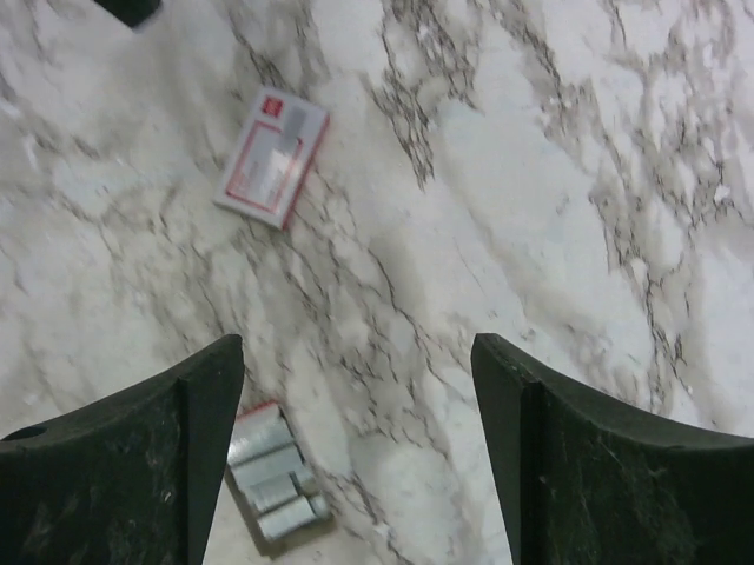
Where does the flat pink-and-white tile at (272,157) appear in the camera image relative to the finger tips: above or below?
above
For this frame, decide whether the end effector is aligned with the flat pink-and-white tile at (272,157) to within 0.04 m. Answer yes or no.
no
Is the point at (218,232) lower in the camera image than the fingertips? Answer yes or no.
no
